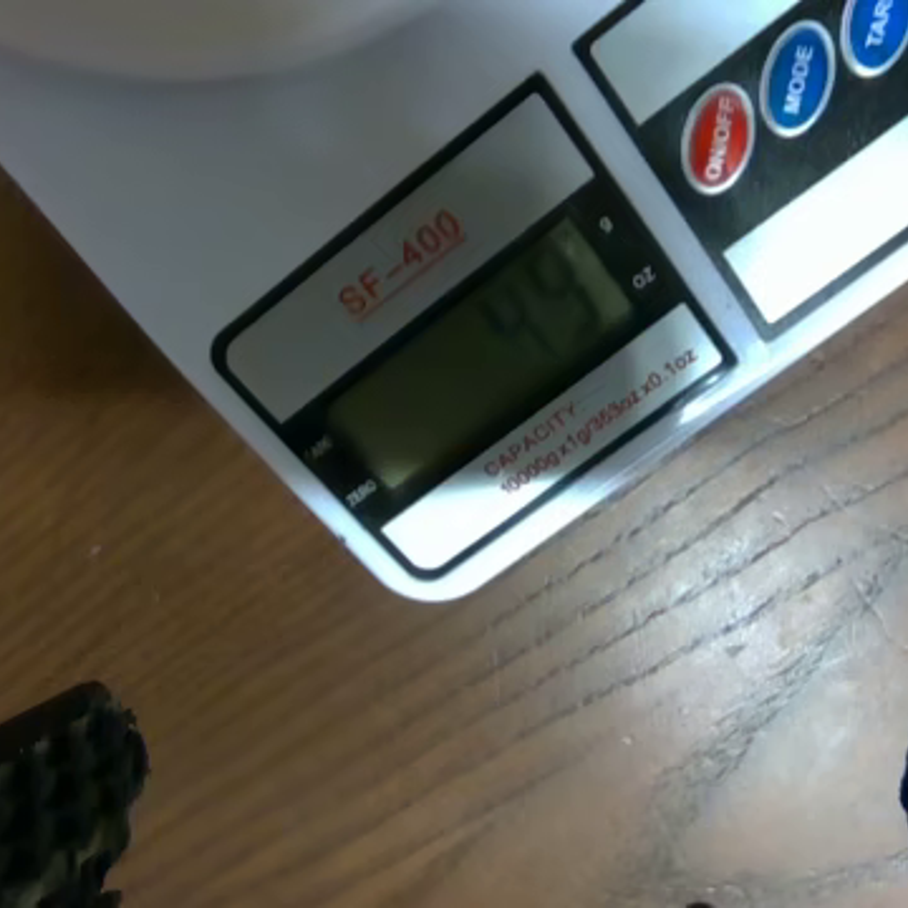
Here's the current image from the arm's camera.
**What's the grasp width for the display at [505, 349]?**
About 2.1 centimetres.

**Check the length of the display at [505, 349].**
Around 5.1 centimetres long.

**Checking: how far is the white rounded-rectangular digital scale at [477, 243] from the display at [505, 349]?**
Approximately 1.8 centimetres.

